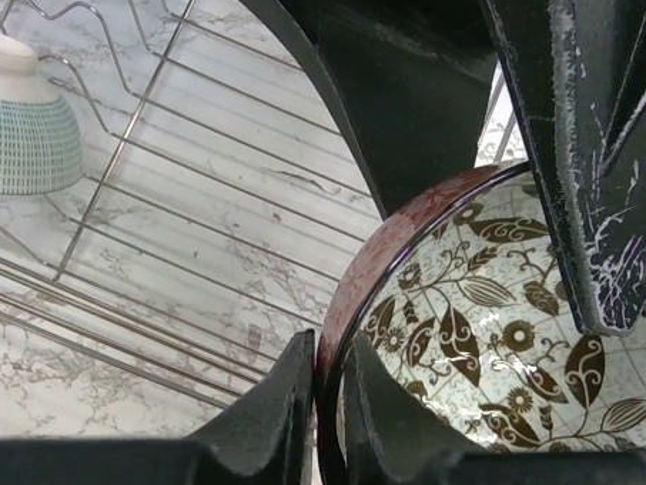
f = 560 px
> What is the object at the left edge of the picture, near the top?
It is an upside-down bowl or cup with a pale green pattern.
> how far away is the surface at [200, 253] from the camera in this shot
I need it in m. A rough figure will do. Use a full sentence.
The range from the camera to the surface at [200, 253] is 0.38 metres.
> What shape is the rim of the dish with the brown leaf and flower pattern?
The rim is curved, like part of a circle.
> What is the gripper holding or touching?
The gripper's fingers are on either side of the rim of a bowl with a floral pattern inside.
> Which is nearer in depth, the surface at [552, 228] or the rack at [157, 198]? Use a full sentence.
Of the surface at [552, 228] and the rack at [157, 198], the camera is closer to the surface at [552, 228].
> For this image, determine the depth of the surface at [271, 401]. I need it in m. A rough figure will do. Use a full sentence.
Relative to the camera, the surface at [271, 401] sits at a depth of 0.09 metres.
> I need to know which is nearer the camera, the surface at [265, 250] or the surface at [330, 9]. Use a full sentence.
Between the surface at [330, 9] and the surface at [265, 250], the nearer to the camera turns out to be the surface at [330, 9].
